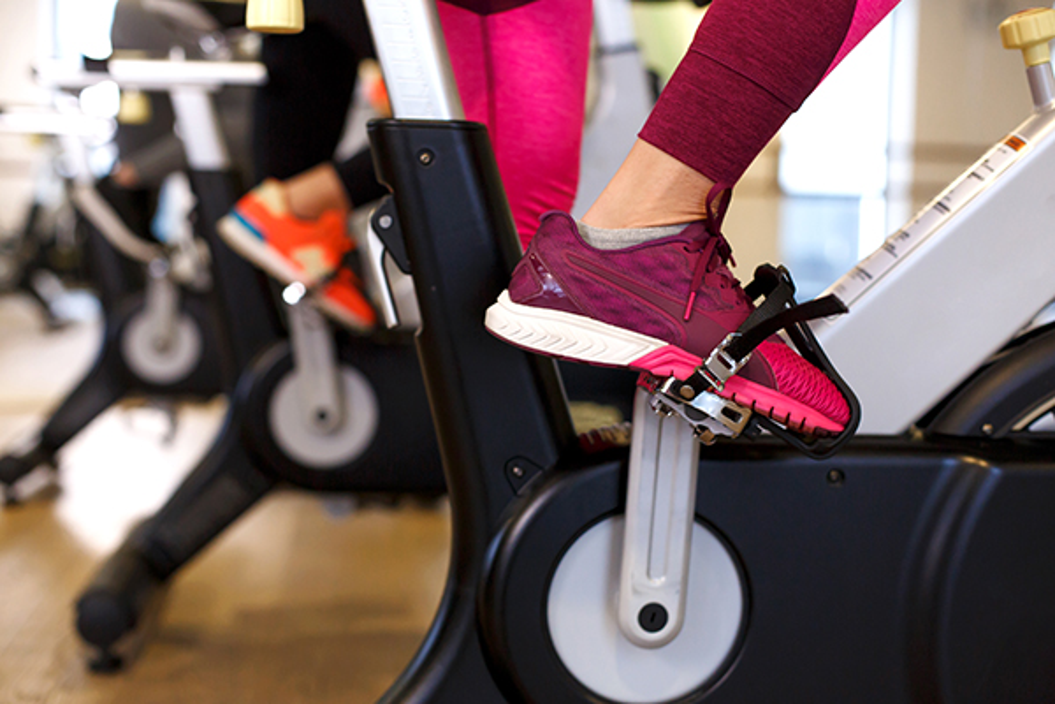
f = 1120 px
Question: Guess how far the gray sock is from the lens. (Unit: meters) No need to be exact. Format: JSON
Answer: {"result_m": 0.8}

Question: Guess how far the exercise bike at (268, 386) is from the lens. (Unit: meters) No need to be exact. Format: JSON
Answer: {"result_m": 1.5}

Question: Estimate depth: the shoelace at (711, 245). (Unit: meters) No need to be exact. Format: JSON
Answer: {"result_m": 0.8}

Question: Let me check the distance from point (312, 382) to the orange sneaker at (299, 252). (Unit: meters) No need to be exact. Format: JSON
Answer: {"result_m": 0.2}

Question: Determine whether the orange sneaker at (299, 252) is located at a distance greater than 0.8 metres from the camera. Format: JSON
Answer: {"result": true}

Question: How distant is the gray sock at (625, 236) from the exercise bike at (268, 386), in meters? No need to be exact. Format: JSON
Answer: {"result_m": 0.9}

